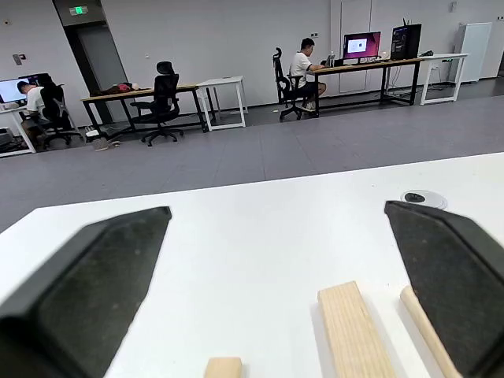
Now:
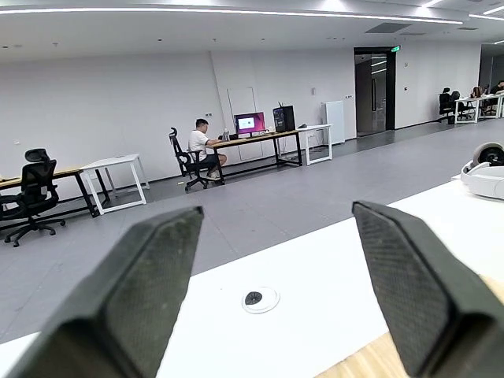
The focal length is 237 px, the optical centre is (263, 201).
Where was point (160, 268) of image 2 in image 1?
on the gripper
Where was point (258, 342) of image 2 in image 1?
hidden
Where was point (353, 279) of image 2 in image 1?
out of view
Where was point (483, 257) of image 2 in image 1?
out of view
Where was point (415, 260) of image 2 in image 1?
on the gripper
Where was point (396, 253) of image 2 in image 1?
on the gripper
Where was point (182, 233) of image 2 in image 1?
on the gripper
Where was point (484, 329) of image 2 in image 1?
on the gripper
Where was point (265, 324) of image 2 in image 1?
hidden
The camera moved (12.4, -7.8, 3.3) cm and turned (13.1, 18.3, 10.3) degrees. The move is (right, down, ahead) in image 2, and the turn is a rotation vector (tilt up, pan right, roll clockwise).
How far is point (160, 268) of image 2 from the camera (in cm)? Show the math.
In image 1: it moves with the camera, so can't triangulate
Depth by eye ≈ 6.8 cm
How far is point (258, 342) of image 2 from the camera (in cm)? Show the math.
In image 1: hidden, so can't triangulate
Depth by eye ≈ 31.7 cm
